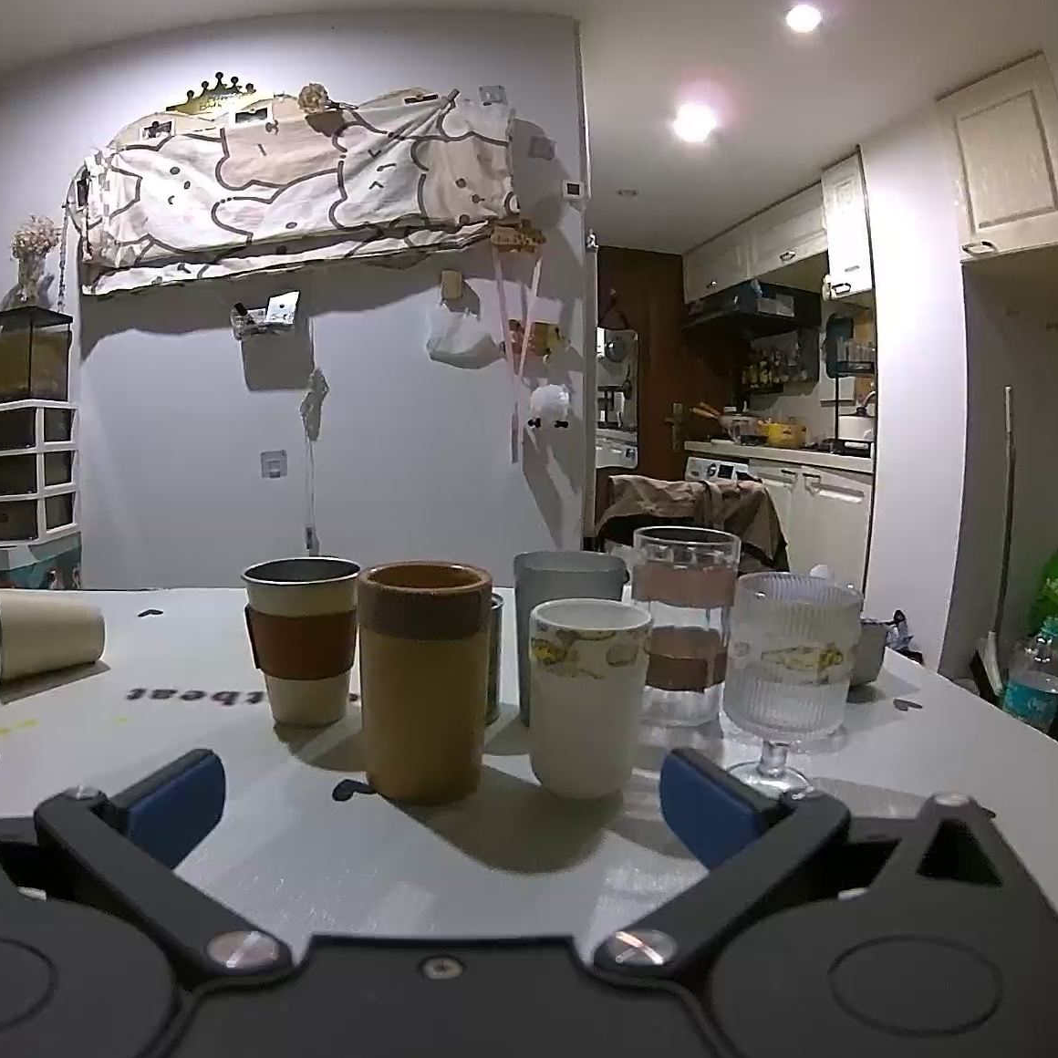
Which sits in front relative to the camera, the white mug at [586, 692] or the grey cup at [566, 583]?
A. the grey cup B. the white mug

B. the white mug

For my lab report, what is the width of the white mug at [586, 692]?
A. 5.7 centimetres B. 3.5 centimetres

A. 5.7 centimetres

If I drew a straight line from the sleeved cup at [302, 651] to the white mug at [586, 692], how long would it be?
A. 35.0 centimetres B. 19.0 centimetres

B. 19.0 centimetres

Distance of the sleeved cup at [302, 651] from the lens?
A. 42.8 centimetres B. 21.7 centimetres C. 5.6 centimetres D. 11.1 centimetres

A. 42.8 centimetres

